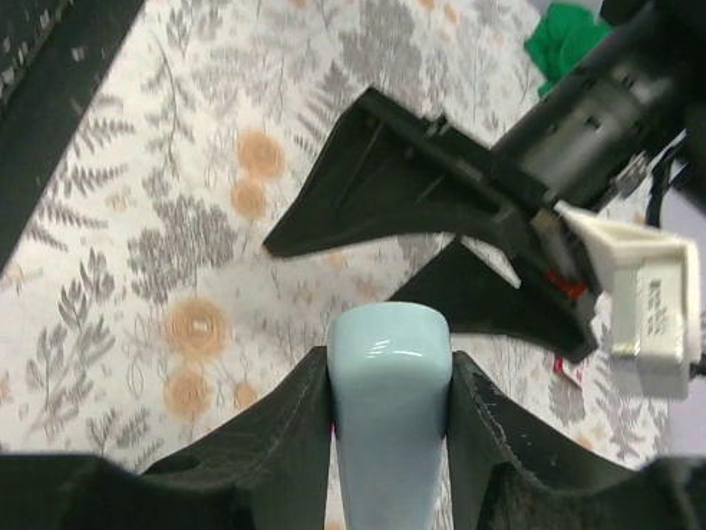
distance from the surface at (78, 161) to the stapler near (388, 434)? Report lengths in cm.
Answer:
Approx. 30.4 cm
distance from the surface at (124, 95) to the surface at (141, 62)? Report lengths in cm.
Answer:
Approx. 3.2 cm
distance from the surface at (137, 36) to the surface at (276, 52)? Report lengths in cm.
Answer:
Approx. 11.4 cm
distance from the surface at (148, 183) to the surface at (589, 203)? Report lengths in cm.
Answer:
Approx. 27.6 cm
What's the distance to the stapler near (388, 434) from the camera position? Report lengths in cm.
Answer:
Approx. 13.4 cm
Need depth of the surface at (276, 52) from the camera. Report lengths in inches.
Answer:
Approx. 19.0 in
